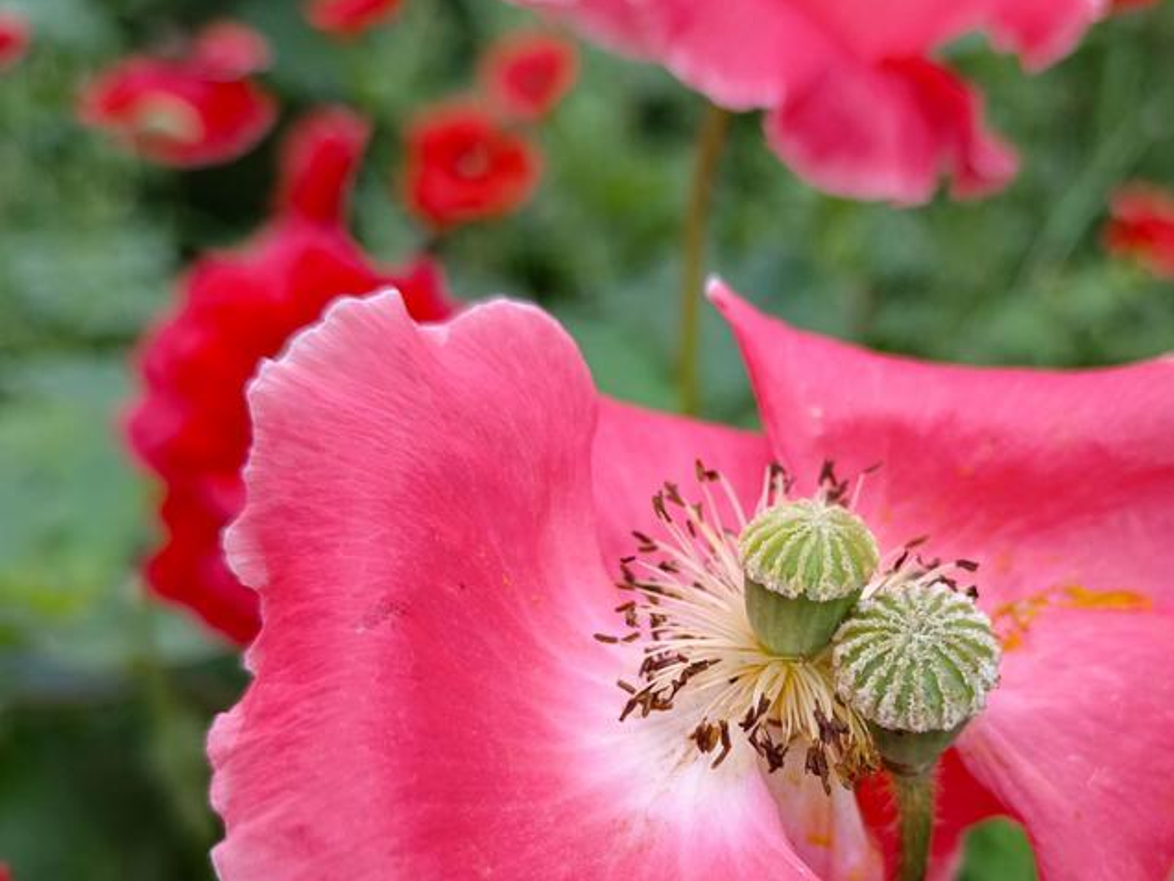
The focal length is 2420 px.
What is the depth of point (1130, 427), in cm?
17.5
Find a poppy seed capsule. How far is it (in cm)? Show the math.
Pixel: (916, 667)
Edge pixels: (907, 769), (923, 584)
Size in the image = √((923 - 907)² + (769 - 584)²) = 186 px
Actual size ≈ 1.1 cm
Depth = focal length · actual size / size in the image = 2420 · 1.1 / 186 = 14.3 cm
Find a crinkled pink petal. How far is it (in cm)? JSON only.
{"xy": [1084, 584], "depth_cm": 17.2}
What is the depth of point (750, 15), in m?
0.241
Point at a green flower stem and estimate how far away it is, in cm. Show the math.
Pixel: (696, 253)
Edge pixels: (682, 409), (711, 106)
Size in the image = √((711 - 682)² + (409 - 106)²) = 304 px
Actual size ≈ 3.3 cm
Depth = focal length · actual size / size in the image = 2420 · 3.3 / 304 = 26.3 cm
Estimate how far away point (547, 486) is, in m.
0.161
